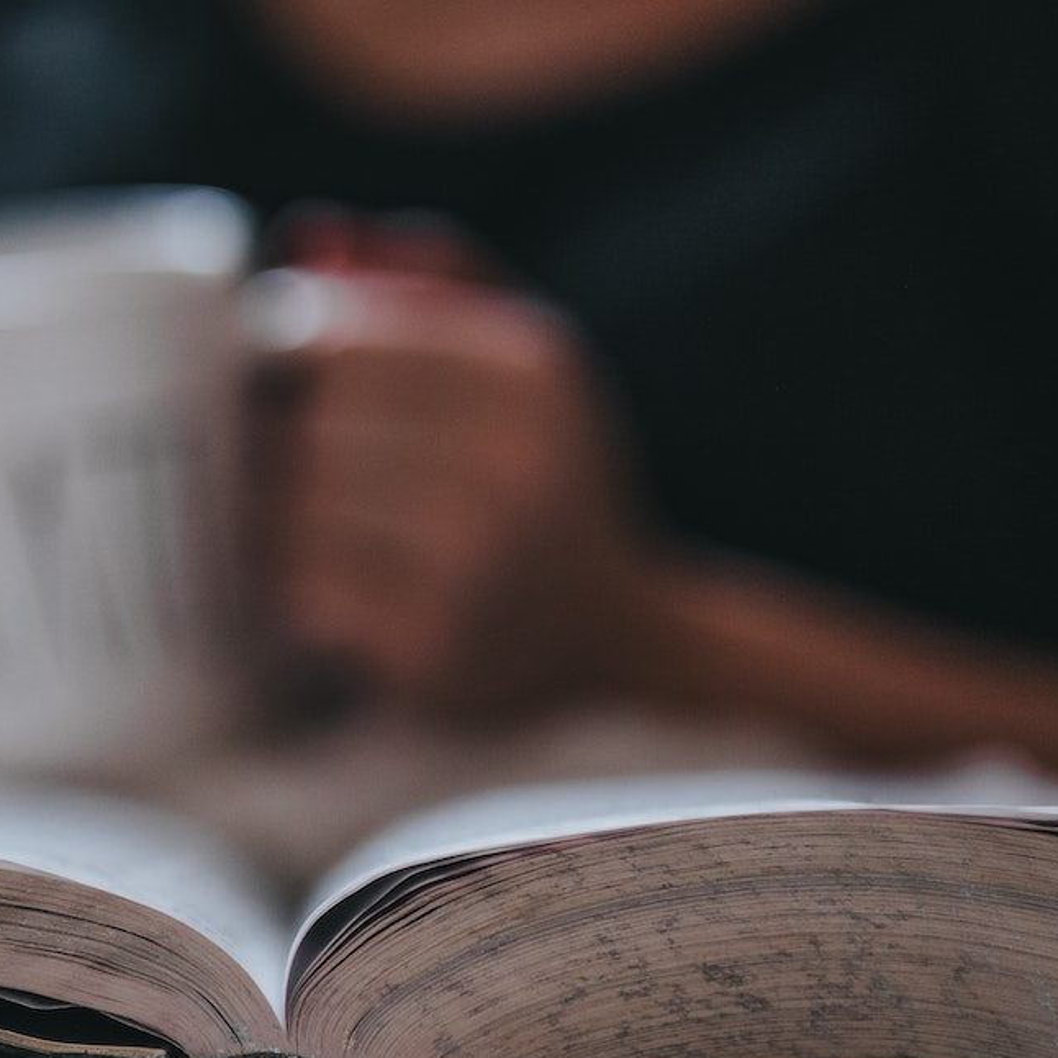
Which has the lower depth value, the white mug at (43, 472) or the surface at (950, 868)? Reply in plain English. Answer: It's the surface at (950, 868).
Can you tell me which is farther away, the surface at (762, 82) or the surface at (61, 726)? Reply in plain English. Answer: I think the surface at (762, 82).
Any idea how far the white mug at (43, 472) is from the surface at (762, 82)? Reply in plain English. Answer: That's roughly 27 centimeters.
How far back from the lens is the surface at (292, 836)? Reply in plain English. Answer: It's 35 centimeters away.
